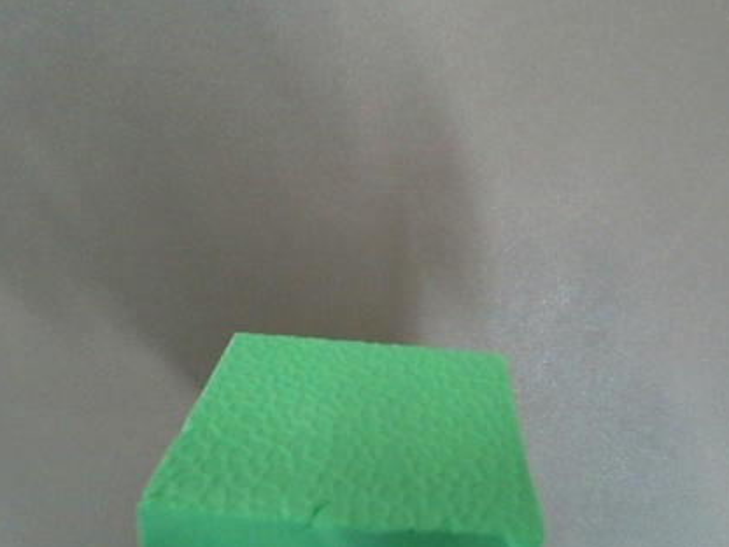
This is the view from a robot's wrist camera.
camera-nearest of the green block seen at <347, 521> and the spot at pixel <49, 295>: green block seen at <347, 521>
range the green block seen at <347, 521> to the spot at pixel <488, 118> (meters): 0.120
depth of the spot at pixel <647, 155> (meters): 0.182
the spot at pixel <498, 71> or the spot at pixel <293, 490> farther away: spot at pixel <498, 71>
